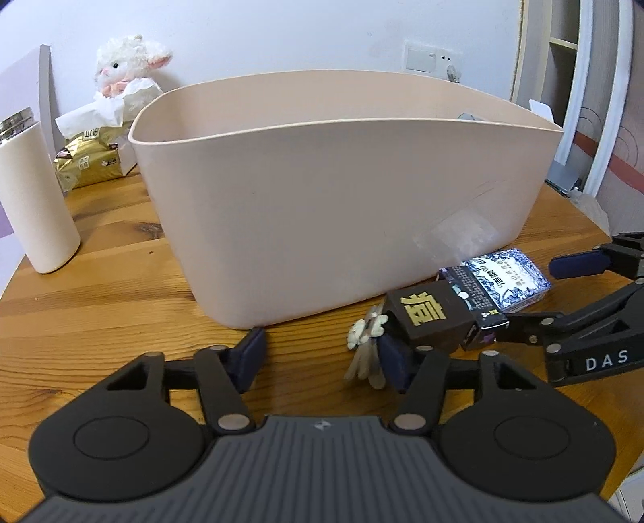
the spot at x=359, y=17 distance from lens (millimeters)	476
front-most of the spot at x=393, y=375, the spot at x=372, y=458	spot at x=372, y=458
the spot at x=190, y=177 camera depth (millimeters)	91
the spot at x=372, y=458–the spot at x=287, y=234 distance (millimeters)	91
camera-to-spot at x=244, y=341 distance (millimeters)	123
front-most of the spot at x=284, y=83, the spot at x=287, y=234	spot at x=287, y=234
